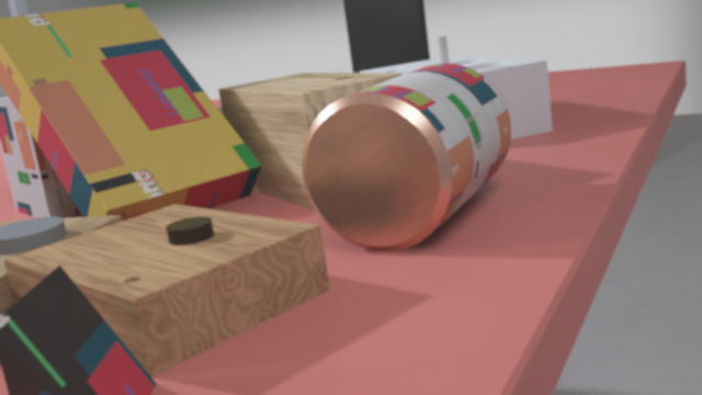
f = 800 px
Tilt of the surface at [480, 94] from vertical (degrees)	35
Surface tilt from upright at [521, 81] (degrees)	0
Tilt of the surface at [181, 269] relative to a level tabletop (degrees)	0
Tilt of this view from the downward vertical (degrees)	76
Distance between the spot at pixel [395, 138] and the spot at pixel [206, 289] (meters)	0.110
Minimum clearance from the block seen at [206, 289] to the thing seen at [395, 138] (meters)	0.032
